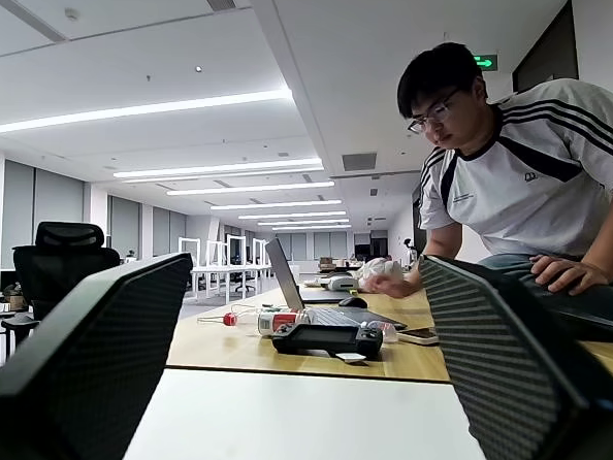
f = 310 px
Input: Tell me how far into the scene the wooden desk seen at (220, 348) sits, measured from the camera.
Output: Around 0.602m
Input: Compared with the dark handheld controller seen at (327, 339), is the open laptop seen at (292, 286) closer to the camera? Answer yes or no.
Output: No
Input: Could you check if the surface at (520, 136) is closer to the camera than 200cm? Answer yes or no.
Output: Yes
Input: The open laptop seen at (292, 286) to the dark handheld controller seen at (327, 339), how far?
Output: Around 0.257m
